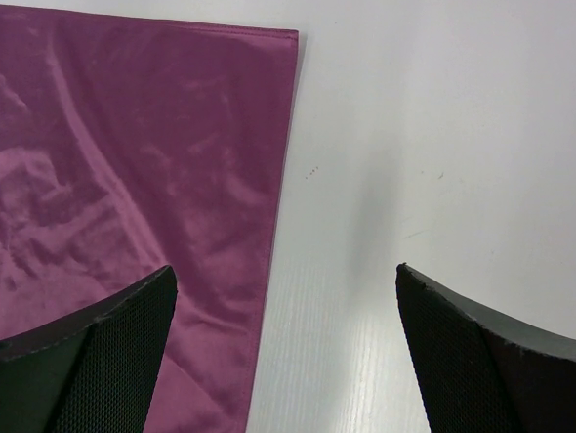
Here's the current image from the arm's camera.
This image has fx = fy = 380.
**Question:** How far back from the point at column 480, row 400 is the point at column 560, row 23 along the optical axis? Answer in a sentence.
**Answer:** With the point at column 480, row 400 set to zero depth, the point at column 560, row 23 sits at 23.1 cm.

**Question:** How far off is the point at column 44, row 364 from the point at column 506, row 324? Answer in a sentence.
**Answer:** Taking depth into account, the point at column 506, row 324 and the point at column 44, row 364 are 9.6 cm apart.

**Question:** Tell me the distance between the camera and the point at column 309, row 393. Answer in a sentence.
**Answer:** The distance between the camera and the point at column 309, row 393 comes out to 30.2 cm.

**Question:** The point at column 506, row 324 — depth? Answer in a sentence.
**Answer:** From the look of it, the point at column 506, row 324 is 8.7 cm from the camera.

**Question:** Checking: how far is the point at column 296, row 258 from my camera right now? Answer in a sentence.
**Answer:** The point at column 296, row 258 lies at roughly 31.4 cm from the camera.

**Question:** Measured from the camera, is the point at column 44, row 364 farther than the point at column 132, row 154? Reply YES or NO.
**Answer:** NO

